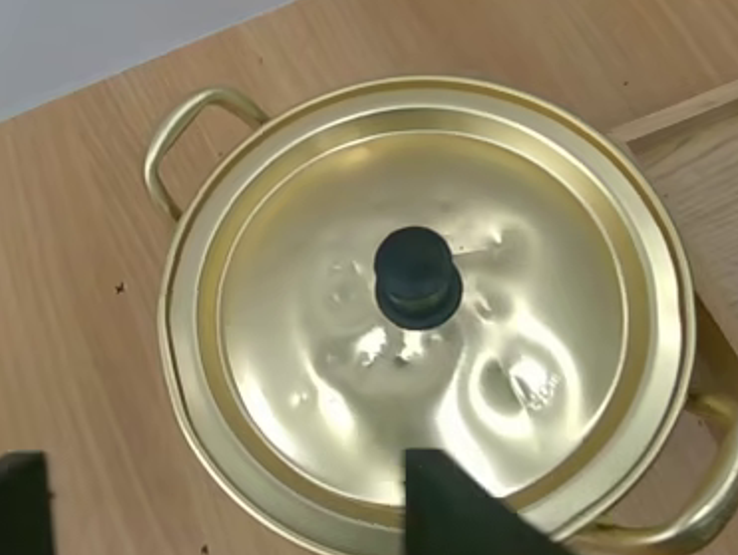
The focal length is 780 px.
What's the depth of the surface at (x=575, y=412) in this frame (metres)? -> 0.237 meters
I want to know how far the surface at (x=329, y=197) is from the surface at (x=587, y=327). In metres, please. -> 0.095 meters
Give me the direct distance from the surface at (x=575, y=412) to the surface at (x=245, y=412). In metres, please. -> 0.101 meters
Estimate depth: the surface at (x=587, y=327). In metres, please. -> 0.246 meters
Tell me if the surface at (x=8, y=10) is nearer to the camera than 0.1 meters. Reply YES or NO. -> NO
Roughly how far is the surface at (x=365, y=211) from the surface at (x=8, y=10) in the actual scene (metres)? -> 0.195 meters
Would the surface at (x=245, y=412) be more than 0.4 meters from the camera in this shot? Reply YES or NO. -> NO
